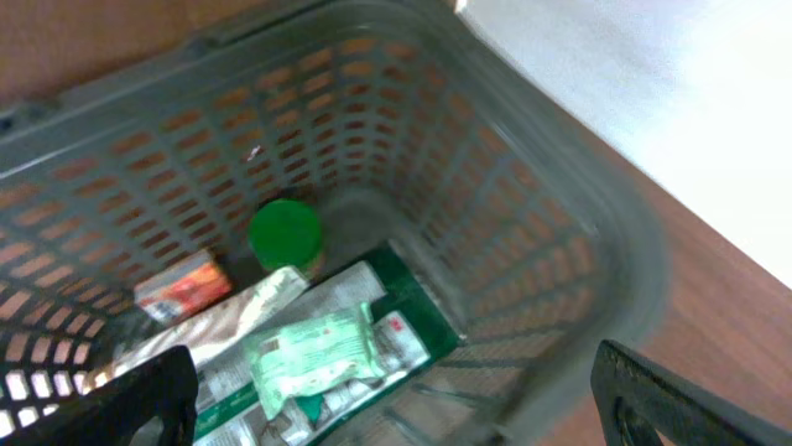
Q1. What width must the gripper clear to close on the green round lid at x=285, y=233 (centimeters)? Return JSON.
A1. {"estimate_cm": 7.1}

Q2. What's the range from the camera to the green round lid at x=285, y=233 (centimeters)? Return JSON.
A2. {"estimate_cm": 39.7}

